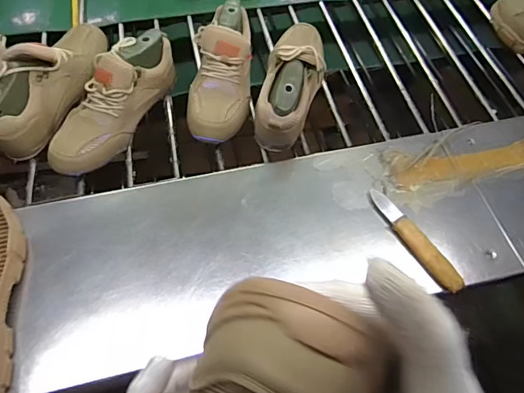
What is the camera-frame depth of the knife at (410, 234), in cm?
58.0
